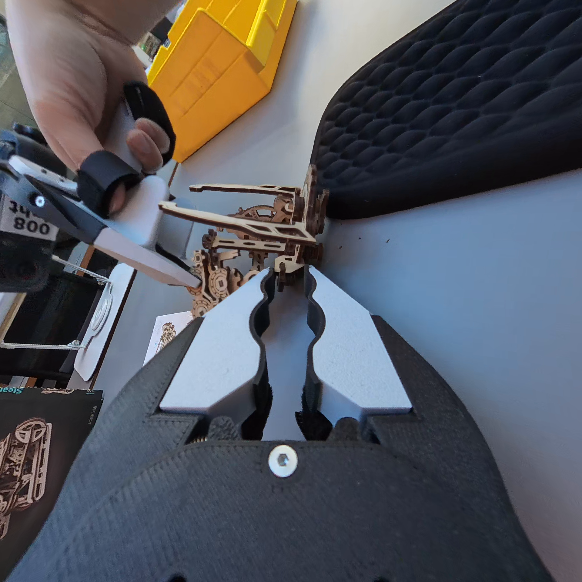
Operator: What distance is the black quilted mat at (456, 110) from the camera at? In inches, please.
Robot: 4.7 in
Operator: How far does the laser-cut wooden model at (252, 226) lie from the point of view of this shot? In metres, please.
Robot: 0.125 m
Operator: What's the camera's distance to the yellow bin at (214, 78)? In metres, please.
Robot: 0.310 m
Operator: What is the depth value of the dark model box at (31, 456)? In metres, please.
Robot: 0.288 m
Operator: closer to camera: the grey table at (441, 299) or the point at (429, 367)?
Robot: The point at (429, 367)
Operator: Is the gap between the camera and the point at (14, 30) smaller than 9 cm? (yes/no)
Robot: No
